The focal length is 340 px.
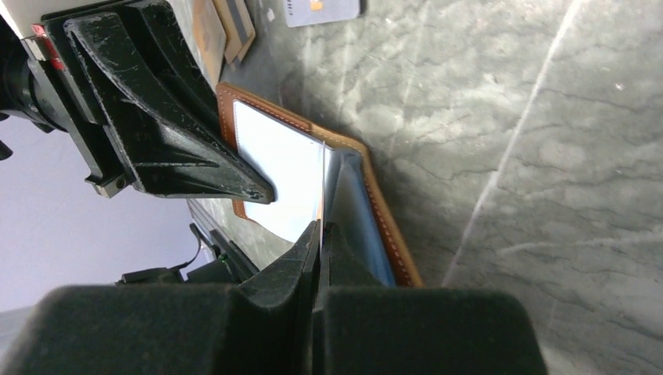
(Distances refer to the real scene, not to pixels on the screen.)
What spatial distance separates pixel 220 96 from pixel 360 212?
9.1 centimetres

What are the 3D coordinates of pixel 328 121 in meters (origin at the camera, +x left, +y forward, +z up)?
(0.004, 0.166, 0.032)

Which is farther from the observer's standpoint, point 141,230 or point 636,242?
point 141,230

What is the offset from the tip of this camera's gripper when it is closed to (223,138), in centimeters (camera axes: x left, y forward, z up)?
(5.6, 3.5, 4.4)

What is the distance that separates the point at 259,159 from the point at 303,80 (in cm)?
4.7

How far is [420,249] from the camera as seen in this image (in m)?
0.143

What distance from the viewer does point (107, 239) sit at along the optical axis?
25.15 inches

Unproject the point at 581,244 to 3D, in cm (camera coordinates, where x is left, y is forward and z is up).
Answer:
(-6.3, 8.7, -1.5)

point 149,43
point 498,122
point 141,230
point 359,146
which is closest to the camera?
point 498,122

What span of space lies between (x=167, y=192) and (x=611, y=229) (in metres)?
0.210

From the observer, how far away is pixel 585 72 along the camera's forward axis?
7.4cm

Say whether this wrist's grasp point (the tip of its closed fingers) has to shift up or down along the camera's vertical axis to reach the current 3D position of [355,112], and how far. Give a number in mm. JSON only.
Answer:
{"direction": "up", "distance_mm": 50}

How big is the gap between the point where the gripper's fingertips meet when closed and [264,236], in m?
0.198

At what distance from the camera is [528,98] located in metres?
0.086

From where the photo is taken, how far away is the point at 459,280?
0.425 ft

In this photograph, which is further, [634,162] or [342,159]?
[342,159]

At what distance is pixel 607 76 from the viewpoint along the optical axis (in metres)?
0.071

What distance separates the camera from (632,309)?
0.272ft

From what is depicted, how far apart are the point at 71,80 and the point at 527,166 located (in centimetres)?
19.9

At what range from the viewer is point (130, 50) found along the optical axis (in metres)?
0.163

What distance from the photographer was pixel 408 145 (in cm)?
12.7

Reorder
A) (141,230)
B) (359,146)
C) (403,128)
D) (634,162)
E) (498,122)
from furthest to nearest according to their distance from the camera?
(141,230) → (359,146) → (403,128) → (498,122) → (634,162)

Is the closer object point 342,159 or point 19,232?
point 342,159

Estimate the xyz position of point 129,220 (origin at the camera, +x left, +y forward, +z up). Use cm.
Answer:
(40.4, 65.3, -6.7)

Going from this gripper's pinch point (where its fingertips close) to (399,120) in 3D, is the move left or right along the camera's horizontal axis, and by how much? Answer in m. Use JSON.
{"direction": "right", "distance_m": 0.029}
